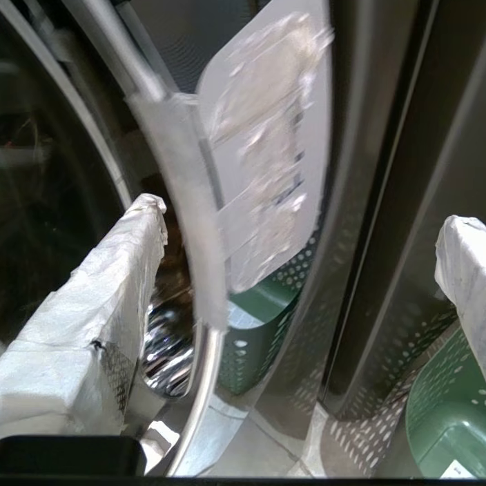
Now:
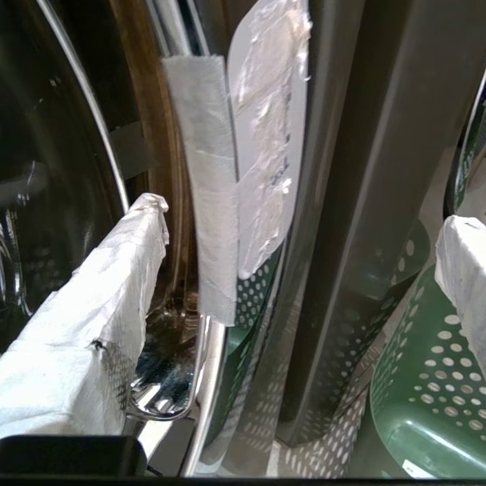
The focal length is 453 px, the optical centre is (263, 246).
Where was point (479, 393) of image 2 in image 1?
out of view
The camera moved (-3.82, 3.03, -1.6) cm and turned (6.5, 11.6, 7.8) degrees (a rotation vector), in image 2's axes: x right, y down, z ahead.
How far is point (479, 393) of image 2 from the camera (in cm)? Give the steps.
Same point in image 1: out of view, so can't triangulate
Depth ≈ 56.2 cm
